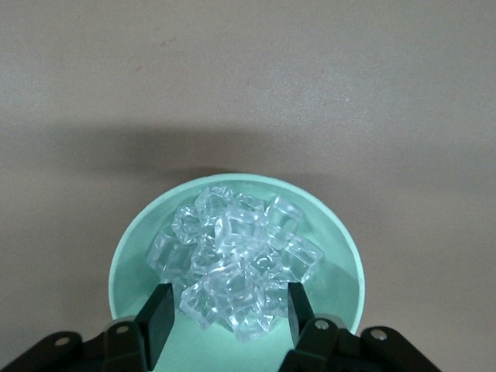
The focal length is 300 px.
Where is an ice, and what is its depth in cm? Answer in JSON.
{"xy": [212, 201], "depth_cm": 17.5}
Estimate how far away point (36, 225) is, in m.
0.204
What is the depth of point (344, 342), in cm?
10.8
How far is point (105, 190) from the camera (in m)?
0.199
